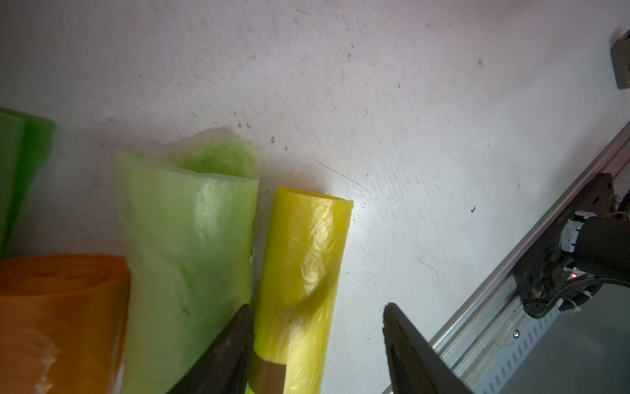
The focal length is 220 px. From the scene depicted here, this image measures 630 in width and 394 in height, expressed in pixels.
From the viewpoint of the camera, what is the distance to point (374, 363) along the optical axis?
186mm

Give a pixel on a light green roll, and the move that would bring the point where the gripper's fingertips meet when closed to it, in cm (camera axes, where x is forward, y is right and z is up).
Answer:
(187, 238), offset (-1.5, -4.7, 3.5)

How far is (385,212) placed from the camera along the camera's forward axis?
0.564 ft

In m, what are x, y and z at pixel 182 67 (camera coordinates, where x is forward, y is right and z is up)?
(0.114, -0.069, 0.061)

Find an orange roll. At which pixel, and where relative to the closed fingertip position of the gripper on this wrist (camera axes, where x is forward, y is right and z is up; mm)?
(57,306), offset (-18, -91, 13)

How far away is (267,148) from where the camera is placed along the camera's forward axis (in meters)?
0.134

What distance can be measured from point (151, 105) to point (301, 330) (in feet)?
0.428

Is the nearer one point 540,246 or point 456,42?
point 456,42

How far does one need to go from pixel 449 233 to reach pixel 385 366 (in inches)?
4.86

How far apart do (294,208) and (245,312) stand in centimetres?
4.5

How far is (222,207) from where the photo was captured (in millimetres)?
81

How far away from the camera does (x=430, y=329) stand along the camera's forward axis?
0.678 ft

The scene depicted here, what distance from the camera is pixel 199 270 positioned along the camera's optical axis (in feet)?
0.272

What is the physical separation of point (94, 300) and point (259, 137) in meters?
0.099

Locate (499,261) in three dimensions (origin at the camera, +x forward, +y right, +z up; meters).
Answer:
(0.234, 0.195, -0.068)

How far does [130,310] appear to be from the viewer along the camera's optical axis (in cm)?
9.1

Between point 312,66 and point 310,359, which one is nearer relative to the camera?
point 310,359

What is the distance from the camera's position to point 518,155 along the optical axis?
225mm

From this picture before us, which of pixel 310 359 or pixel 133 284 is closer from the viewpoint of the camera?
pixel 133 284
